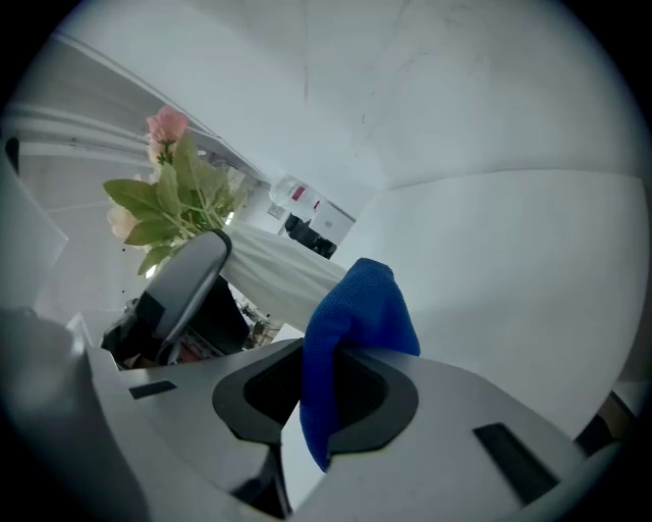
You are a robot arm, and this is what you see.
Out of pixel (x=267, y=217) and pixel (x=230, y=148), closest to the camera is pixel (x=230, y=148).
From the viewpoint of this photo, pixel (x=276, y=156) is 0.89 m away.
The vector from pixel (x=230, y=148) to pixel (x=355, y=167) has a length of 1.91 m.
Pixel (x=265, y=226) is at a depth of 4.85 m.
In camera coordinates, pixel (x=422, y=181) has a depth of 0.29 m.
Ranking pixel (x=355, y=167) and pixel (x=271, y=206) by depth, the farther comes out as pixel (x=271, y=206).
